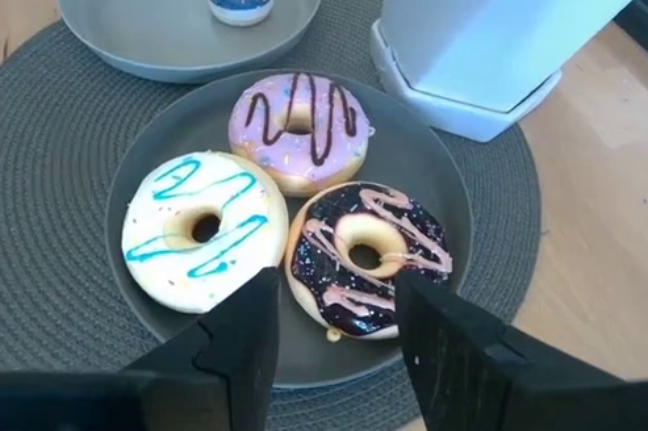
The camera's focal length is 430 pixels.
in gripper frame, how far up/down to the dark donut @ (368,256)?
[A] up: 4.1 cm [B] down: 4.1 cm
[B]
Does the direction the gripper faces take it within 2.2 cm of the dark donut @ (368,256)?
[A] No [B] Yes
[A]
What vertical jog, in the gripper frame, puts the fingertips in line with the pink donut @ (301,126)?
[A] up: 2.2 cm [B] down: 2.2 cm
[A]
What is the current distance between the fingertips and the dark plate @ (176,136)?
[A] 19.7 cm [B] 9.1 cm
[A]
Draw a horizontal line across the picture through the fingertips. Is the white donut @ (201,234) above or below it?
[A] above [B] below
[A]
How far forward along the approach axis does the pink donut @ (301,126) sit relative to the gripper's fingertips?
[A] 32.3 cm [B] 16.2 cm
[B]
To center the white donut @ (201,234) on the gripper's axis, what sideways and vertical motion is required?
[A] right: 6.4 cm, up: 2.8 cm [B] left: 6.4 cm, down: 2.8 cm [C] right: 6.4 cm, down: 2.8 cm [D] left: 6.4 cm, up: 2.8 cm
[B]
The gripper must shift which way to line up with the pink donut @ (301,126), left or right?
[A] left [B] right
[A]
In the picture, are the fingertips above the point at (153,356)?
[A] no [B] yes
[B]
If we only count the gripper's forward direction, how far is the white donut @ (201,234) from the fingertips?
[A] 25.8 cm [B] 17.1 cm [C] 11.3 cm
[C]
